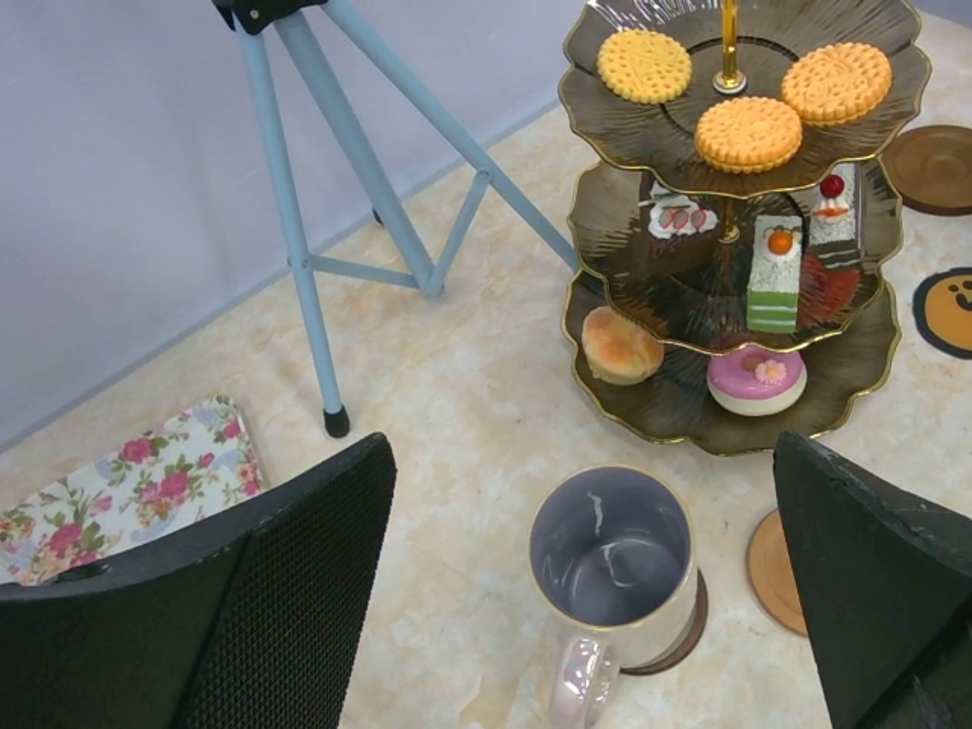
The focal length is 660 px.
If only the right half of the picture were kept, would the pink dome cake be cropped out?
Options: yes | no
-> no
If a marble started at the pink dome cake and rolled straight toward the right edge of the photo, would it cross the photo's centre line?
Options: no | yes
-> no
